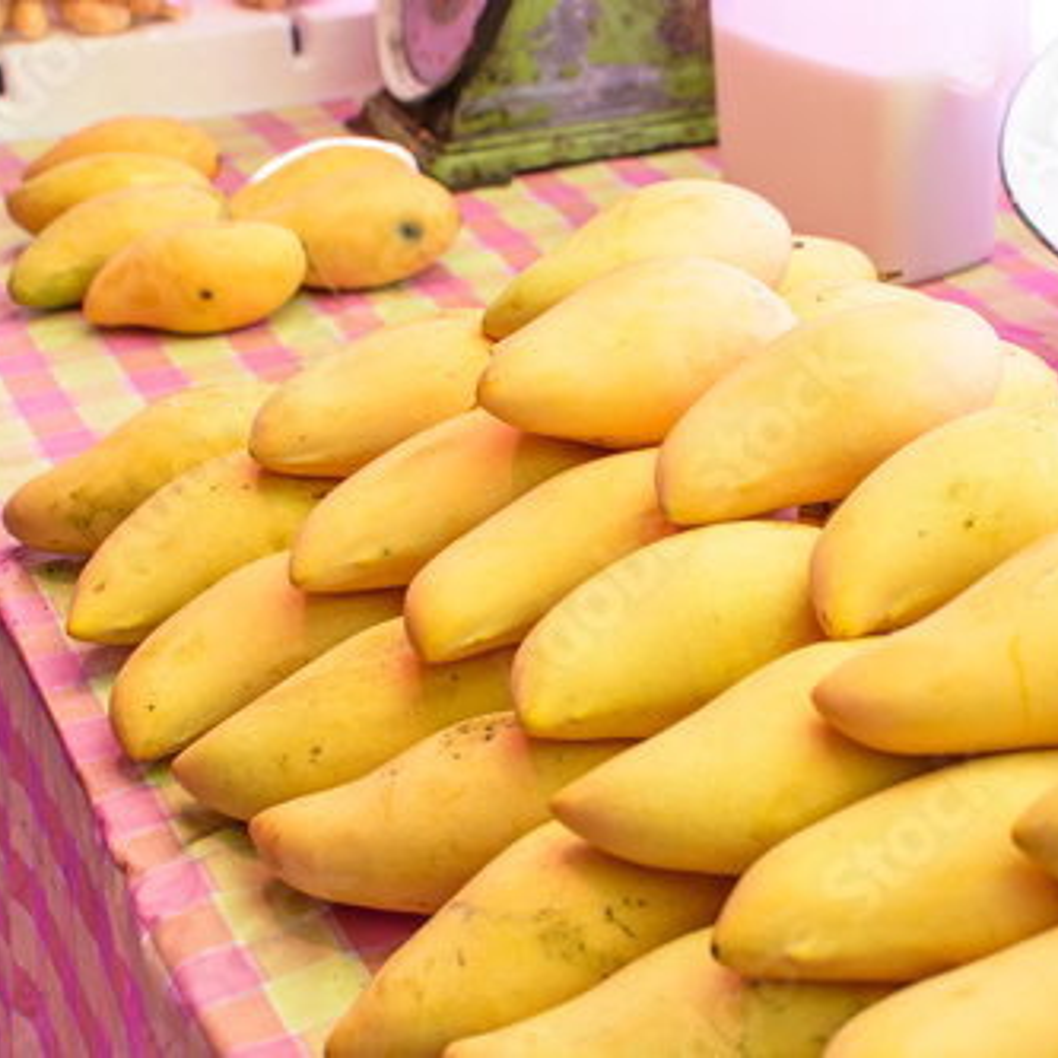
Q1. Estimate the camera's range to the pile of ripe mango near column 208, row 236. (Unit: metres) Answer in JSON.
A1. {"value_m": 1.50}

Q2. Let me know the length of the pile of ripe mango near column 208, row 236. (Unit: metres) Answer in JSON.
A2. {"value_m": 0.24}

